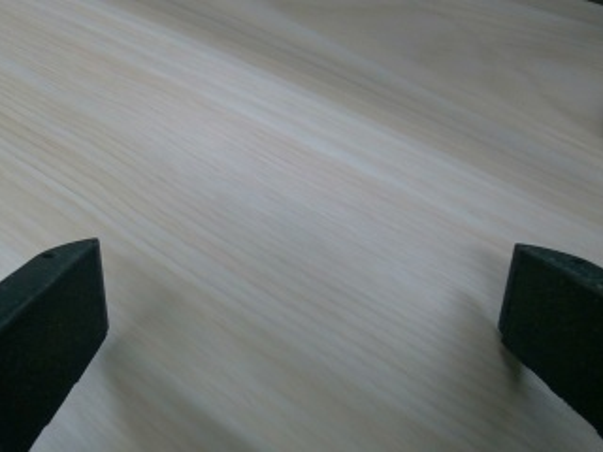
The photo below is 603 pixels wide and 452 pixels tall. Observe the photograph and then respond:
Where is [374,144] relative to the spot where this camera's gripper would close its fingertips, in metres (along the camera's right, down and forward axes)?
(0.023, -0.033, 0.012)

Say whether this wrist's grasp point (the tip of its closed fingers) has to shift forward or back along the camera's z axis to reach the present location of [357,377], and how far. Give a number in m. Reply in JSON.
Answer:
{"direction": "back", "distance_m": 0.018}

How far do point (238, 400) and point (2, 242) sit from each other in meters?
0.077

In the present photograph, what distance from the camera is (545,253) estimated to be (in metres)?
0.082

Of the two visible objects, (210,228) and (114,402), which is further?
(210,228)

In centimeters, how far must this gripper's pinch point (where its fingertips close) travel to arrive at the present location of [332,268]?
1.2

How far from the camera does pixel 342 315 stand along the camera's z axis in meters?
0.101

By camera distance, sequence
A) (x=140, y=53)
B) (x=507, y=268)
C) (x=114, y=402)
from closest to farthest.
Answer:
(x=114, y=402) → (x=507, y=268) → (x=140, y=53)

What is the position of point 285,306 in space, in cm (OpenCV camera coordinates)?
(-0.4, 2.0, 10.1)

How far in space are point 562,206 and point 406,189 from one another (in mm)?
42

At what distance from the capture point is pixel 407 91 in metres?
0.135

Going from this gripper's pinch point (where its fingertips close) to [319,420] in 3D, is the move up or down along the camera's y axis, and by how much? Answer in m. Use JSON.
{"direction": "down", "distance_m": 0.034}

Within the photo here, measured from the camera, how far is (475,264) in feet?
0.357

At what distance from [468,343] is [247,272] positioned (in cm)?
5.5

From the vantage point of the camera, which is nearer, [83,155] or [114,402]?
[114,402]

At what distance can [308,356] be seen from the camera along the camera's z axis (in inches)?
3.77

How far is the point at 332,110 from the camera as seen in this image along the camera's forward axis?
130 millimetres

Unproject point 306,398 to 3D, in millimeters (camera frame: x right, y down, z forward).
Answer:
(1, 39, 92)

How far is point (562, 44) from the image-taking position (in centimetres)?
14.8

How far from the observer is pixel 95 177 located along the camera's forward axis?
0.377 feet

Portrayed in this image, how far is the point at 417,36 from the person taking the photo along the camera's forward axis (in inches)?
5.81

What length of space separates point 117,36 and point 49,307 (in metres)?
0.119

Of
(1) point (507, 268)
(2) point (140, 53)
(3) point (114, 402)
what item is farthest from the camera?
(2) point (140, 53)

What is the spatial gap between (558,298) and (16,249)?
0.126 metres

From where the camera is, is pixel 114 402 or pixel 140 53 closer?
pixel 114 402

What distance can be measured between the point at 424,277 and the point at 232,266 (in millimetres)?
49

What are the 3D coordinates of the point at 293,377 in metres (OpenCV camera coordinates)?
(-0.002, 0.035, 0.093)
